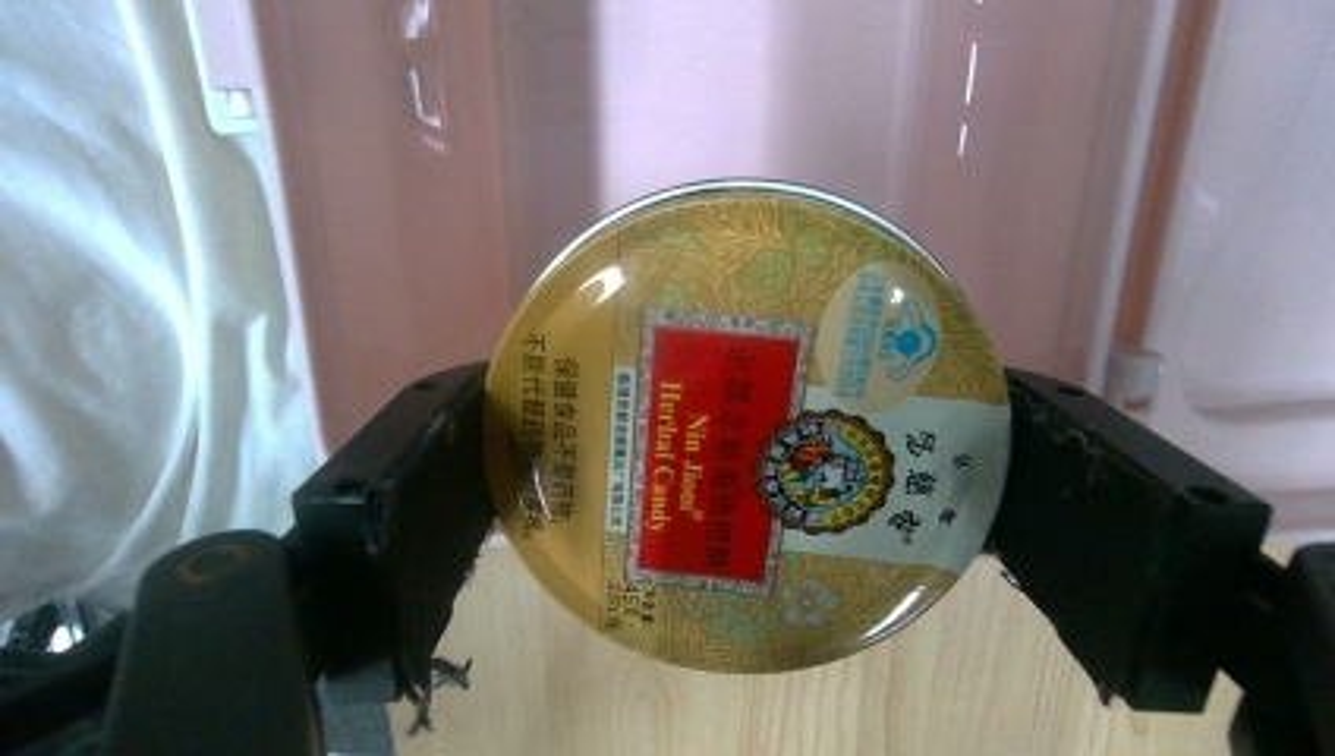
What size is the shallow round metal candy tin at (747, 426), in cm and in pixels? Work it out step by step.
Physical span ≈ 6.6 cm
Edges: (489, 426), (1009, 426)
Span in pixels = 1009 − 489 = 520 px
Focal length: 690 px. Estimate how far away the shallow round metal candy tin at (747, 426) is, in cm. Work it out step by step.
Depth = focal length × physical span ÷ span in pixels = 690 × 6.6 ÷ 520 = 8.8 cm
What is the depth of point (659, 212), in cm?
8.0
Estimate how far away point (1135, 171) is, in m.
0.231
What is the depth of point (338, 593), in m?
0.069
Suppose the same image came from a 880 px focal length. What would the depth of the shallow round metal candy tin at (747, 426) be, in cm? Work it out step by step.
Depth = focal length × physical span ÷ span in pixels = 880 × 6.6 ÷ 520 = 11.2 cm
